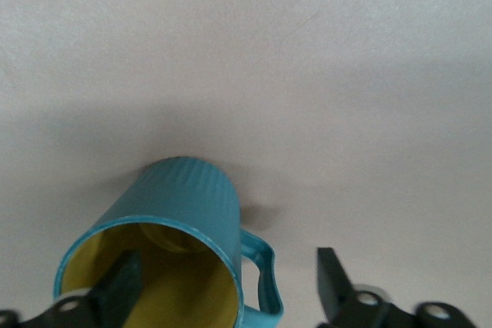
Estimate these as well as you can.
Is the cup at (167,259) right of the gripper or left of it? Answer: left
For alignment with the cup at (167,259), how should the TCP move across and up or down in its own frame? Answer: 0.045m to the left; 0.031m down.
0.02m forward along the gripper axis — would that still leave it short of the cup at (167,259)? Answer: Yes.
